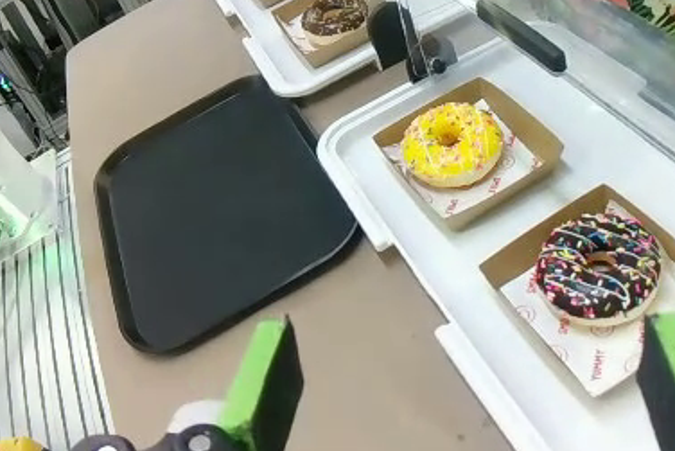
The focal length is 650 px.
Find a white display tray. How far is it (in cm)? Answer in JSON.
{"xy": [589, 448], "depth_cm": 37.6}
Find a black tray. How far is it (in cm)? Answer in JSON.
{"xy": [221, 211], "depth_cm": 63.8}
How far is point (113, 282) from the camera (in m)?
0.59
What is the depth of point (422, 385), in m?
0.46
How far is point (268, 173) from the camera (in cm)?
66.2
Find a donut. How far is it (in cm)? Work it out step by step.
Pixel: (600, 261)
Edge pixels: (535, 270), (659, 270)
Apparent size = 659 − 535 = 124 px
Physical size ≈ 8.6 cm
Depth = focal length × physical size ÷ apparent size = 650 × 8.6 ÷ 124 = 45.1 cm
